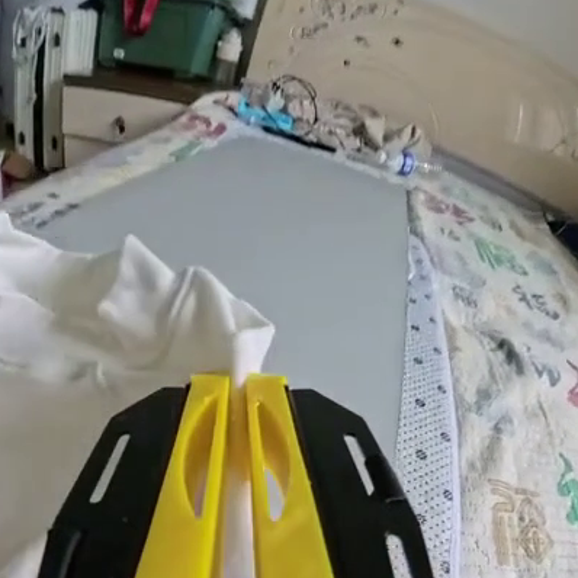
is the spot at x=173, y=143 further away than 2 m from cam
(yes/no) No
Which is the more distant of the spot at x=188, y=98 and the spot at x=455, y=355? spot at x=188, y=98
From where the camera stands, is the spot at x=471, y=137 or the spot at x=164, y=22 closer? spot at x=164, y=22
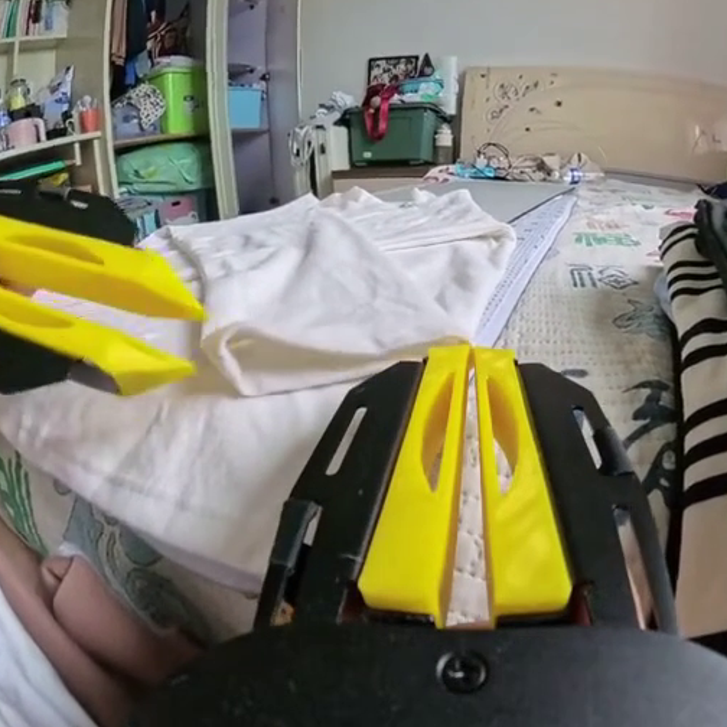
is the bed at x=606, y=292 further away than 0.7 m from cam
(yes/no) No
Which is the more distant of the spot at x=667, y=106 and the spot at x=708, y=632? spot at x=667, y=106
From where the camera stands, is the spot at x=419, y=62 or the spot at x=243, y=74 closer? spot at x=419, y=62
